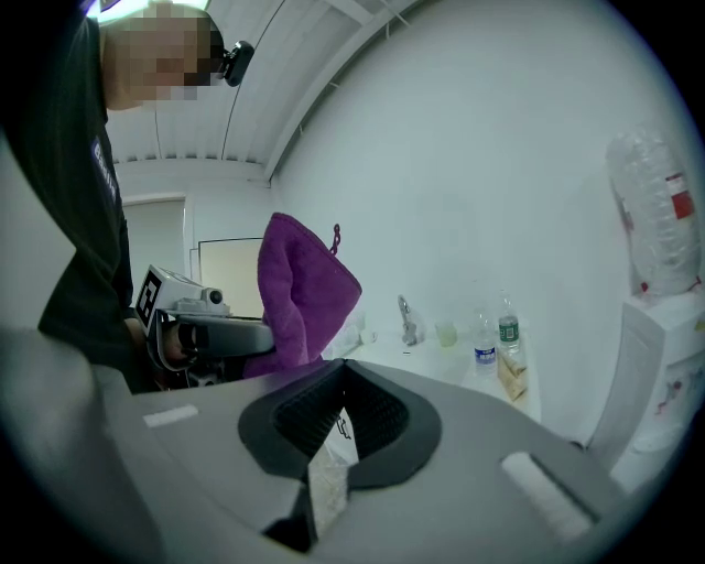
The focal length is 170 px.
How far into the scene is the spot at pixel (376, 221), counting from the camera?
92.8 centimeters.
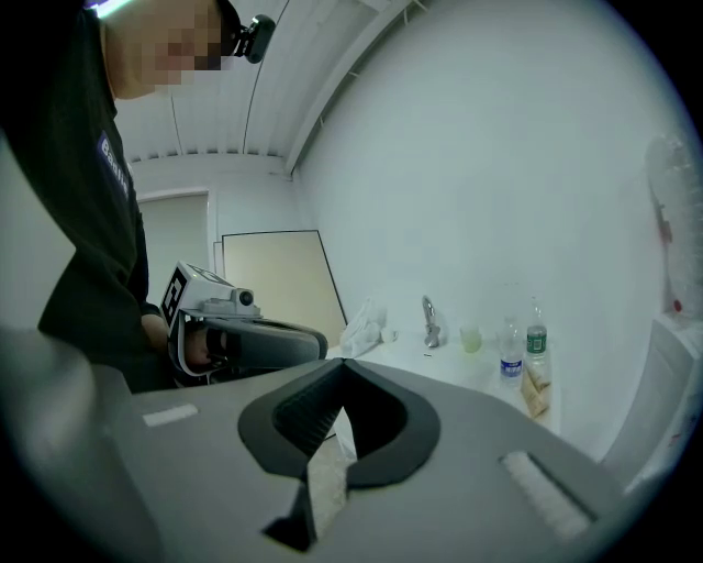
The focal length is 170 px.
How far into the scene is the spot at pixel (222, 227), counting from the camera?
141.4 centimeters.
